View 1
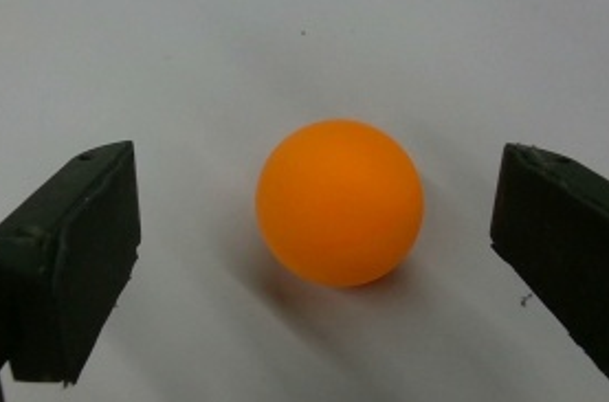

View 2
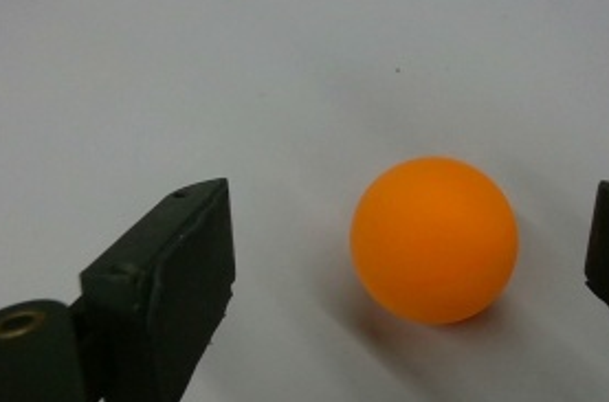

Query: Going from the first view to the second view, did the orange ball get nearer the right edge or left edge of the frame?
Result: Right edge
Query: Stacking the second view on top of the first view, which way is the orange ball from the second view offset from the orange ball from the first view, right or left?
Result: Right
